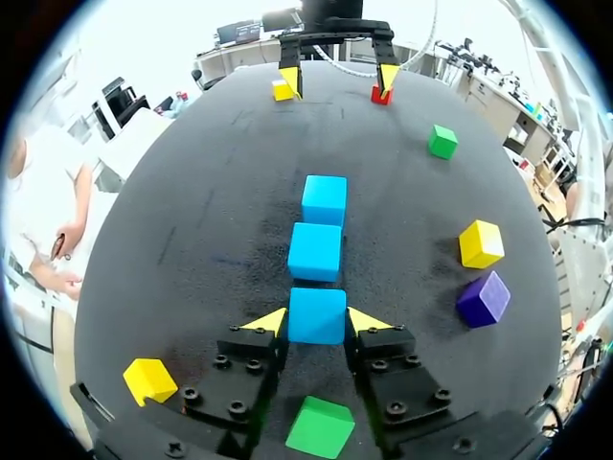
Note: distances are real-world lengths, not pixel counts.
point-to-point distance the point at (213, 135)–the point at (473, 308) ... 35.9 cm
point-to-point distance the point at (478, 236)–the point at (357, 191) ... 11.6 cm
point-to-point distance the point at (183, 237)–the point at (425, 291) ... 21.5 cm
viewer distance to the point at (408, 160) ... 20.4 cm
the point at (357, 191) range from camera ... 18.1 cm
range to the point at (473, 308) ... 10.7 cm
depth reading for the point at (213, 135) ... 24.3 cm
